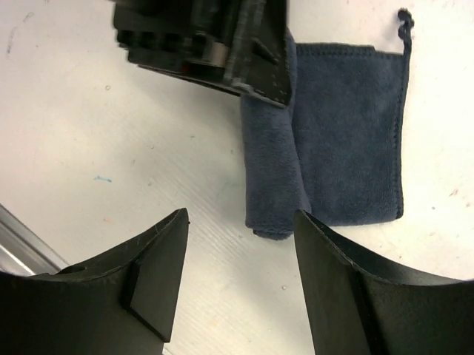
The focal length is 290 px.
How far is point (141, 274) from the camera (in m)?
0.082
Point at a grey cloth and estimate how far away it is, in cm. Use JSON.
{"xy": [321, 155], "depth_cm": 23.6}
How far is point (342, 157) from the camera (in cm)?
23.4
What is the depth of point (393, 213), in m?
0.228
